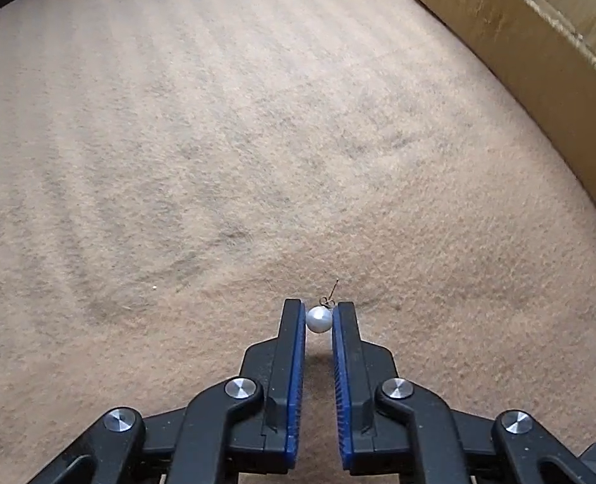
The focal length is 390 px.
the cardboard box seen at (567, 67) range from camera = 0.15 m
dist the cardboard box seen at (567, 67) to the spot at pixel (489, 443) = 0.18 m
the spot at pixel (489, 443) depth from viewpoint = 0.07 m
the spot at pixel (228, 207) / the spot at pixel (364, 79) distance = 0.10 m
